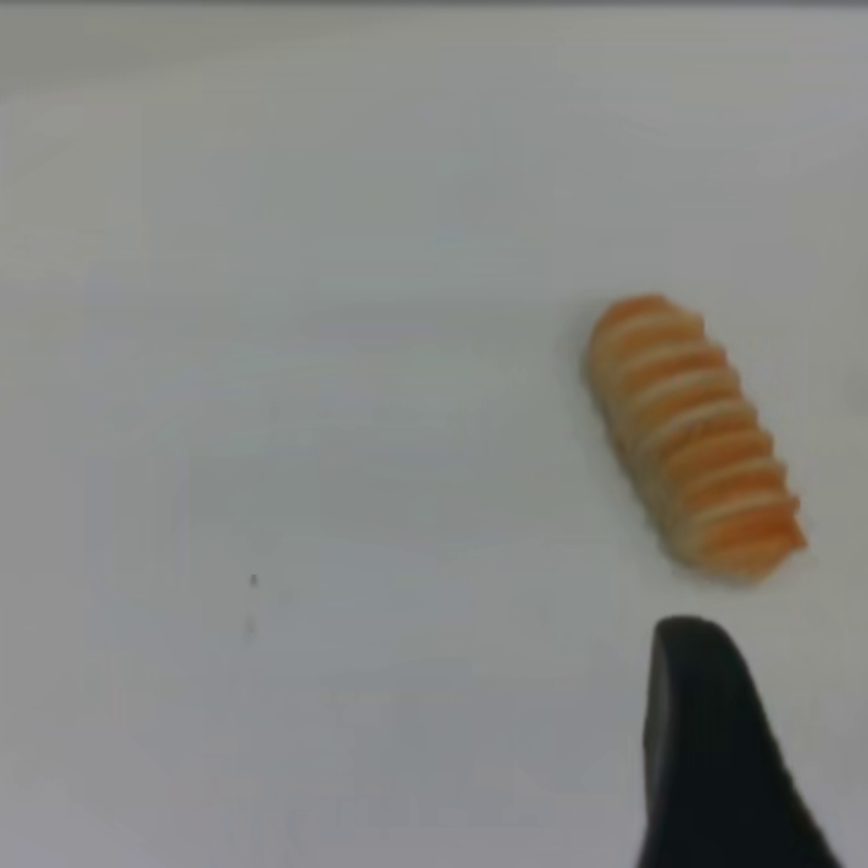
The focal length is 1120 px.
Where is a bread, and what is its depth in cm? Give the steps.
Position in the image: (694, 434)
Edge pixels: (616, 302), (765, 577)
Span in the image = sqrt((765 - 616)^2 + (577 - 302)^2) = 313 px
Real span ≈ 14.7 cm
Depth = focal length * real span / span in the image = 1120 * 14.7 / 313 = 52.6 cm
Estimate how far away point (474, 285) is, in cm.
58.5
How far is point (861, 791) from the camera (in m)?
0.47
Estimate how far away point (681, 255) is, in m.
0.60
